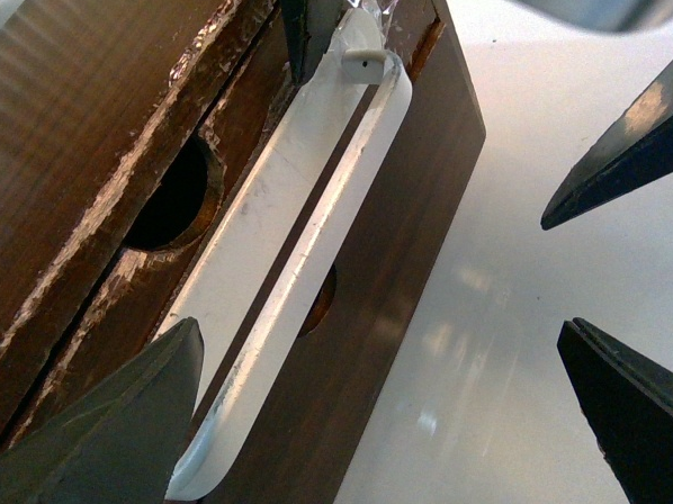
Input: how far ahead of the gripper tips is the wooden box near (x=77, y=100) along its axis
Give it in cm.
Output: About 6.6 cm.
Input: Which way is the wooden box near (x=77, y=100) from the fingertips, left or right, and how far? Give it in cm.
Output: Probably 9.0 cm to the left.
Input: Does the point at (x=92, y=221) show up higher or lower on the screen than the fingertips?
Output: The point at (x=92, y=221) is higher in the image.
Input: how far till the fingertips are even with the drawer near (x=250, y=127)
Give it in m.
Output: Close to 0.074 m.
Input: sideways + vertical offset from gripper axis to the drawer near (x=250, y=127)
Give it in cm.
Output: It's 3.8 cm to the left and 2.6 cm up.
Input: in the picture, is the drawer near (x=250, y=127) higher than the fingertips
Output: Yes.
